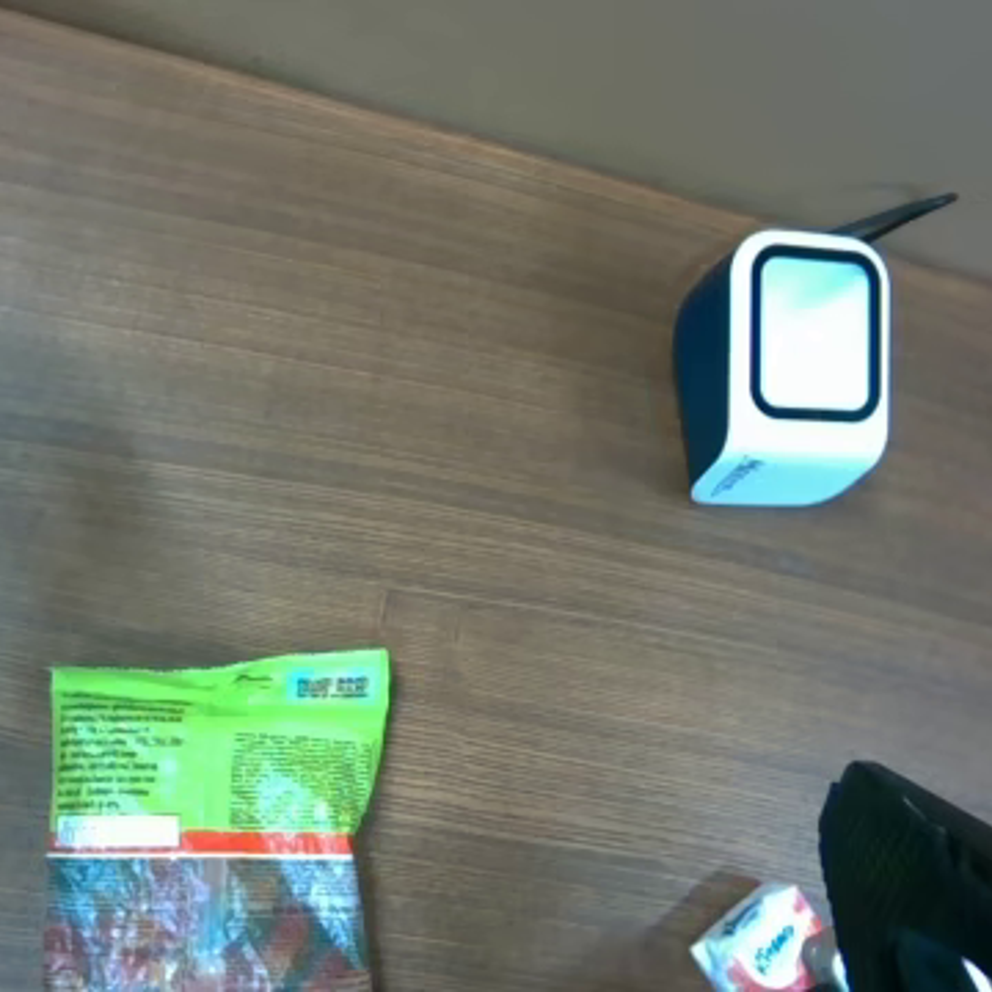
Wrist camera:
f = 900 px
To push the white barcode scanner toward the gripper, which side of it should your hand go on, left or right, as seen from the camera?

right

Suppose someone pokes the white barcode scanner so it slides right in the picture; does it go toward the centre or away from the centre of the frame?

away from the centre

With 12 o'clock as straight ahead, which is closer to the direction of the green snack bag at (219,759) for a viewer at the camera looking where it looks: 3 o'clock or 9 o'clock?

9 o'clock

